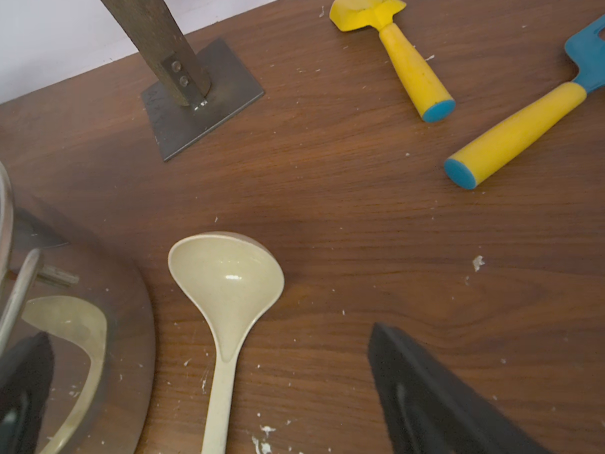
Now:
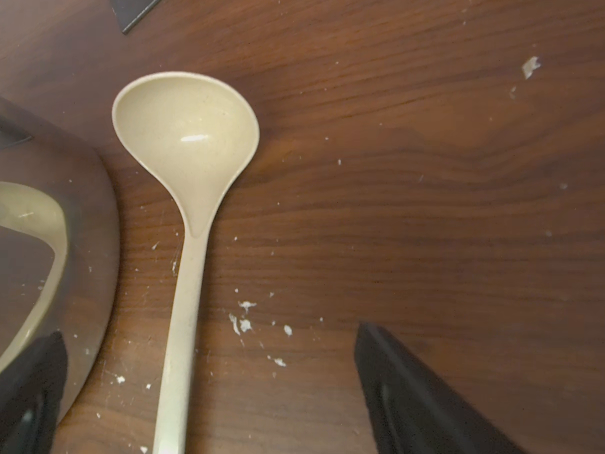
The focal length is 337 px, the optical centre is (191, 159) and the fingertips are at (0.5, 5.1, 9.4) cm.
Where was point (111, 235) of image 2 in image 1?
[147, 347]
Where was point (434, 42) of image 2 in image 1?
[412, 228]
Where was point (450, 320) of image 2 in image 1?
out of view
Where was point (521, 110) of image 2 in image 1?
[472, 295]
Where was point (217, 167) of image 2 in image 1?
[246, 301]
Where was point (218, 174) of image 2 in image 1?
[247, 308]
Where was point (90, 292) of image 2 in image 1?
[122, 401]
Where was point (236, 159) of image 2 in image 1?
[262, 298]
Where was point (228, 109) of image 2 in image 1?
[258, 259]
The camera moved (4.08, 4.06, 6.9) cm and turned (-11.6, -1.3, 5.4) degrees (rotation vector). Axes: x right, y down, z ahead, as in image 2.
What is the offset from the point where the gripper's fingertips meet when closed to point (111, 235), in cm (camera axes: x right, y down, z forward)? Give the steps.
Match in image 1: (147, 347)
Lens distortion: small
Without the rotation = (147, 347) rotated by (11.6, 1.3, -5.4) degrees = (171, 268)
Parallax in x = 171 - 111 = 60 px
Pixels from centre = 171 - 191 = -20 px
Depth = (focal length * move right - pixels from centre * move ahead) / parallax = (337 * 4.08 - (-20) * 6.9) / 60 = (1374.96 - (-138)) / 60 = 1512.96 / 60 = 25.2 cm
Right of the camera ≈ -6.0 cm
Down from the camera ≈ 5.3 cm
Offset = (right, down, depth) - fingertips = (-6.0, 5.3, 25.2) - (0.5, 5.1, 9.4) = (-6.5, 0.2, 15.8) cm
Between the fingers? no
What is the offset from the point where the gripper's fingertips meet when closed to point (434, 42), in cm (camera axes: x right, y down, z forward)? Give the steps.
Match in image 1: (412, 228)
Lens distortion: small, but non-square pixels can throw off triangulation
Depth by eye ≈ 18.3 cm
Right of the camera ≈ 13.2 cm
Down from the camera ≈ -5.9 cm
Offset = (right, down, depth) - fingertips = (13.2, -5.9, 18.3) - (0.5, 5.1, 9.4) = (12.7, -11.0, 8.9) cm
Between the fingers? no
